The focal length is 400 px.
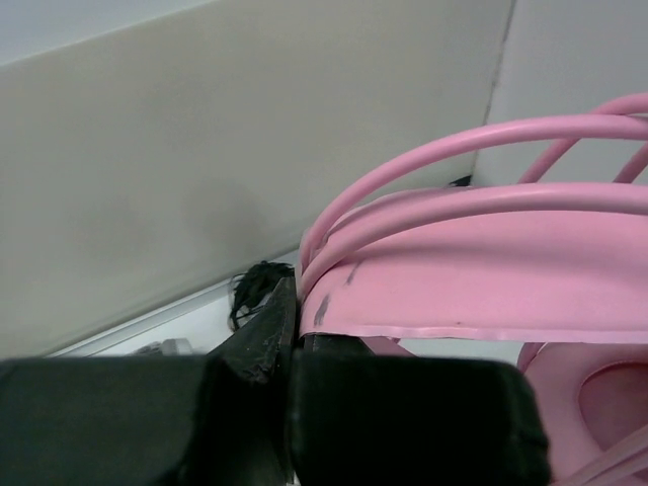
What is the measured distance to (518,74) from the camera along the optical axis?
0.791 m

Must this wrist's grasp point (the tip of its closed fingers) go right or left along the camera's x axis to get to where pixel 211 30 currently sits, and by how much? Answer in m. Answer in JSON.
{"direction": "left", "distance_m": 0.146}

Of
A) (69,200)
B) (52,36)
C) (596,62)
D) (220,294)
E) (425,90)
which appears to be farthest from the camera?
(220,294)

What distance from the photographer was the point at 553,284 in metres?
0.079

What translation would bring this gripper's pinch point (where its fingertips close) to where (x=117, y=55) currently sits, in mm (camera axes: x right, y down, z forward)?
(-255, -259, 349)

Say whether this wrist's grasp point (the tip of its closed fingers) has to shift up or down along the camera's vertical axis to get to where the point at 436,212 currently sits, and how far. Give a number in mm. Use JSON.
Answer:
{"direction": "up", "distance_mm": 25}

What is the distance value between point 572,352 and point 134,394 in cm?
20.8

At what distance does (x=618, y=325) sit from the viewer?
71 millimetres

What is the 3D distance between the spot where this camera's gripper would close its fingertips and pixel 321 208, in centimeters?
72.7

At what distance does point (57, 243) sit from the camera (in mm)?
632

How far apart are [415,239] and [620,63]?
0.747 metres

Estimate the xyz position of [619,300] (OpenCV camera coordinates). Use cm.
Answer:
(5.6, 1.0, 7.5)

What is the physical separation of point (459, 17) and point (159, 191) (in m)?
0.605

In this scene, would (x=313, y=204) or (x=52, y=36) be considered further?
(x=313, y=204)

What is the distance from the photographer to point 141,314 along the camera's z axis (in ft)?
2.698

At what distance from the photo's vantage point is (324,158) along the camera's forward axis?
2.550 ft

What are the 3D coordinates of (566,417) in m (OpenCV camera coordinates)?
(0.108, 0.076, 0.174)

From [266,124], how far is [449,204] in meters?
0.620

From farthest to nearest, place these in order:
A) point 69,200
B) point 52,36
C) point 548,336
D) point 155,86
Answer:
point 69,200
point 155,86
point 52,36
point 548,336

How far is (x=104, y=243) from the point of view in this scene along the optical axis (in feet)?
2.211

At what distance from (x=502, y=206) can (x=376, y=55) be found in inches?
26.43

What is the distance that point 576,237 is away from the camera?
85 mm

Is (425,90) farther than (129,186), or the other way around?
(425,90)

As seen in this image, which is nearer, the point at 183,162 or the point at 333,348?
the point at 333,348

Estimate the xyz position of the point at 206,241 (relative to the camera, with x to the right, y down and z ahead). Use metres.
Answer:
(-0.231, -0.010, 0.777)

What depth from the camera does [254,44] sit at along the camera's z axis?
0.569m

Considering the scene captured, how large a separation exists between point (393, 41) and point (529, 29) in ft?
0.903
